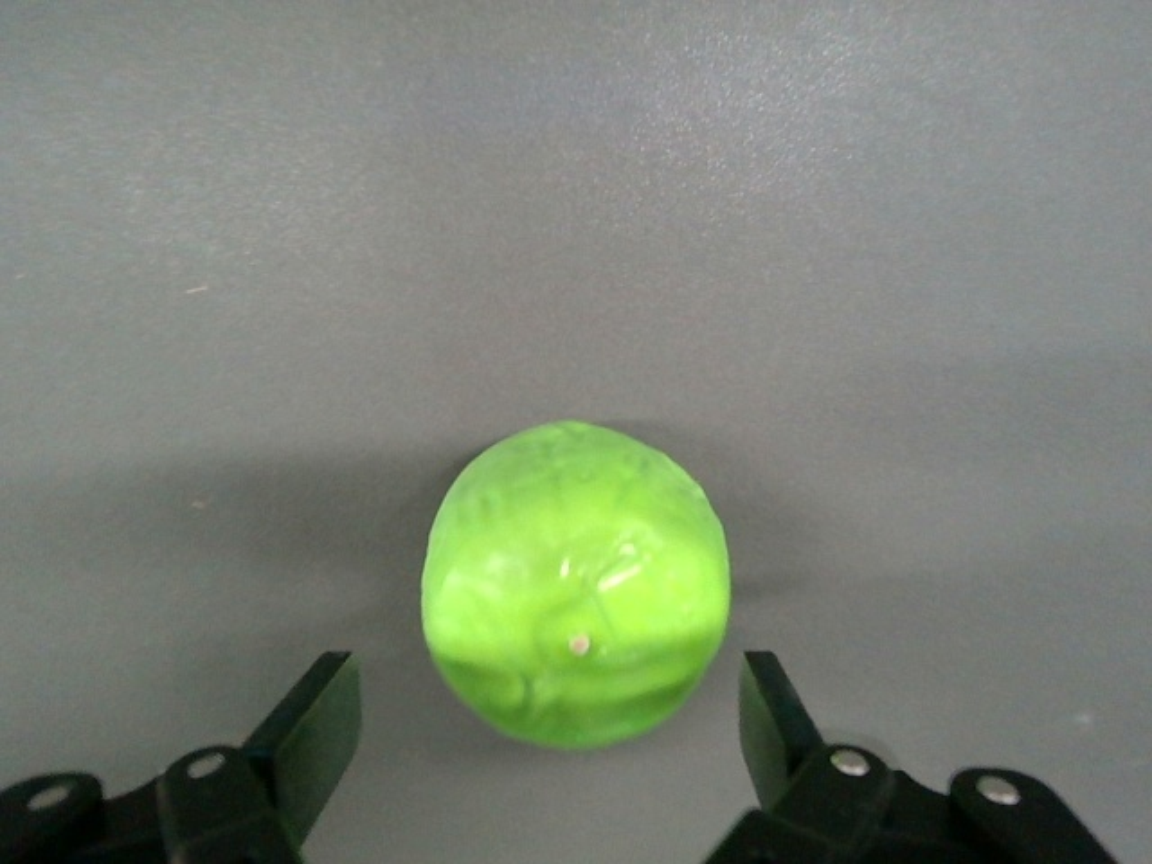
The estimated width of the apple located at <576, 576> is 6.5 centimetres.
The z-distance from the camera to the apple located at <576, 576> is 13.2 centimetres.
